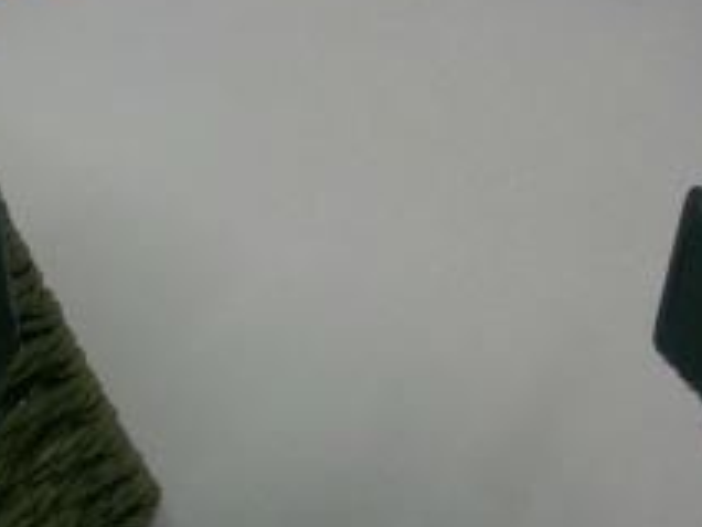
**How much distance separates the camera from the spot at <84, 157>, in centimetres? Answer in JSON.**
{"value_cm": 27}

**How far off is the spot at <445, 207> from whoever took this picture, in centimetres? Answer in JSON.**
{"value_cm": 23}

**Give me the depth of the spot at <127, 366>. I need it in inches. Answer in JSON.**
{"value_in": 7}

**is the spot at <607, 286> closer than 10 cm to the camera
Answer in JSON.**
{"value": false}

